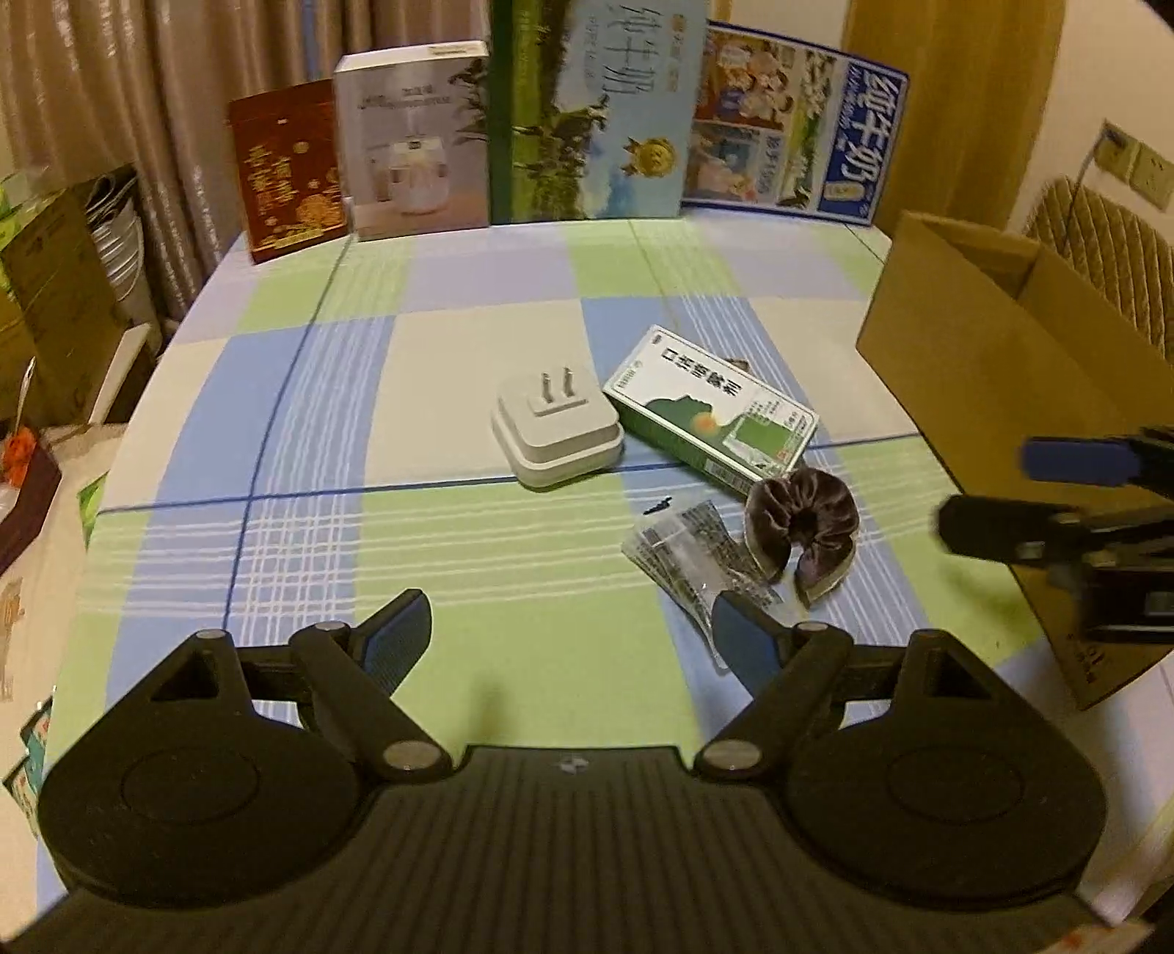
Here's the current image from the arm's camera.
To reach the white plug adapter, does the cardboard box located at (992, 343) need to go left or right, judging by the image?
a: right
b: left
b: left
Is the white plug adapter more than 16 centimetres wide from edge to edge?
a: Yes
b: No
b: No
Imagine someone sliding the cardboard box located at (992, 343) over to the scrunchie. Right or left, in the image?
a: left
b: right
a: left
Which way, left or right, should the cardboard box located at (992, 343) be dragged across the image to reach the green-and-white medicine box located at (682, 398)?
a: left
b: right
a: left
